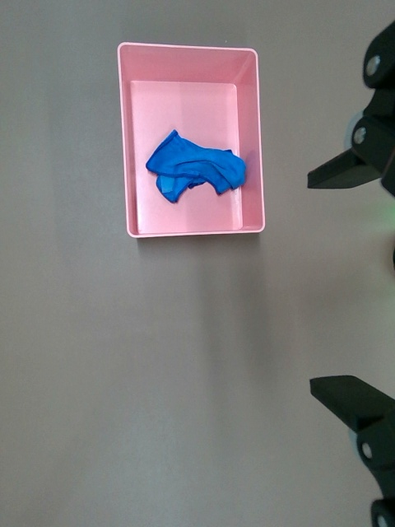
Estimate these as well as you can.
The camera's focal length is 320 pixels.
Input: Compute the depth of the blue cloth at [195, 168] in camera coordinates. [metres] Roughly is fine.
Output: 0.61
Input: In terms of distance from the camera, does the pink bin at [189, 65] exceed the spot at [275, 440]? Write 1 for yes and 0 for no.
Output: 0
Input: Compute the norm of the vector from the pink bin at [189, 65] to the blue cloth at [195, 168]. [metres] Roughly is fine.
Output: 0.19
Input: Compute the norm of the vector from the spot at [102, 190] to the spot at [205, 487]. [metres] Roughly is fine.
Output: 0.65
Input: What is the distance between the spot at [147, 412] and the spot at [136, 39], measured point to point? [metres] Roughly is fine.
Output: 0.74
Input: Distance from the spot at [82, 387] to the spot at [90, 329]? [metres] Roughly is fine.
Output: 0.12
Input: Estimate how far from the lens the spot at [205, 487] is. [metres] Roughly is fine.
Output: 0.67
